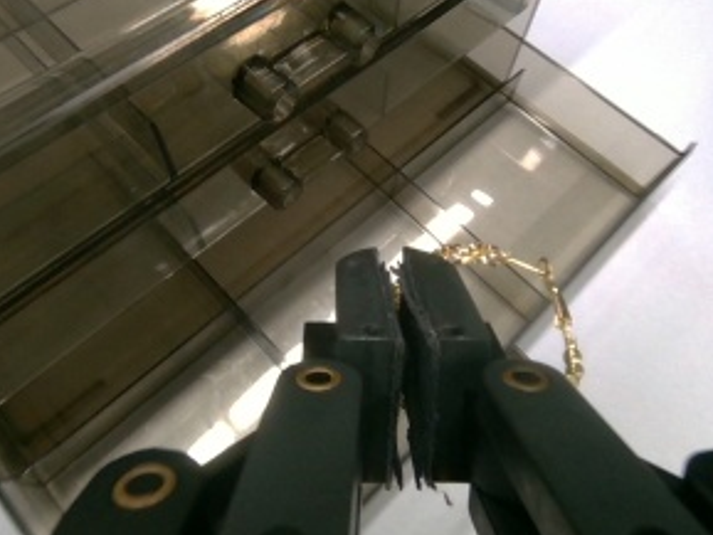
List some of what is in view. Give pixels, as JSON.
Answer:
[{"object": "thin gold chain", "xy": [487, 252]}]

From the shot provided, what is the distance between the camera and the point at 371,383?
3.17 inches

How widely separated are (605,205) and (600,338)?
0.179 ft

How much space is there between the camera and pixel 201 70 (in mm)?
99

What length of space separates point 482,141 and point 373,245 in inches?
2.61

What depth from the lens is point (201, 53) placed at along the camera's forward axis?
3.75 inches

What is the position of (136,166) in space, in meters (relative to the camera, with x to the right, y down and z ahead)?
(-0.043, -0.020, 0.104)

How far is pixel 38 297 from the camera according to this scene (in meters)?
0.108

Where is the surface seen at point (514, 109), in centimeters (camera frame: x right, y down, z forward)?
(6.5, -6.6, 22.5)

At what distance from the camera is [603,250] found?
0.199 metres

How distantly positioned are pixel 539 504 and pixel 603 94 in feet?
0.724

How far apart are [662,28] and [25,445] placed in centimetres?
31.1

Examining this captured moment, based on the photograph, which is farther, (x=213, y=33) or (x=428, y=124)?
(x=428, y=124)

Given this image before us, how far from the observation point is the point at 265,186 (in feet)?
0.449

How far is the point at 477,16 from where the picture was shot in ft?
0.563

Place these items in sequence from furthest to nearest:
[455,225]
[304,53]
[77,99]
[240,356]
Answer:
[455,225] → [240,356] → [304,53] → [77,99]

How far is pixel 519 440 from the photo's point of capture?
6.2 cm
